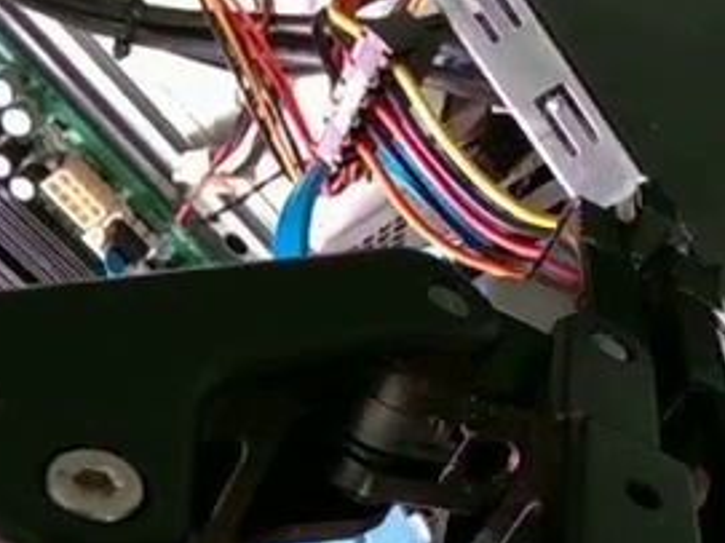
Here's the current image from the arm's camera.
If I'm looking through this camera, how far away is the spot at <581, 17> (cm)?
roughly 15.5 cm
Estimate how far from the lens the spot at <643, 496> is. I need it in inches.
roughly 3.5 in
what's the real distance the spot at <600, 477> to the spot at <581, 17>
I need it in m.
roughly 0.088 m
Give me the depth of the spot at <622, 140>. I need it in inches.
roughly 6.5 in
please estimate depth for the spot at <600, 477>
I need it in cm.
roughly 8.8 cm
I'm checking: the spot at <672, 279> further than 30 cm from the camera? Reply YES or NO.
NO
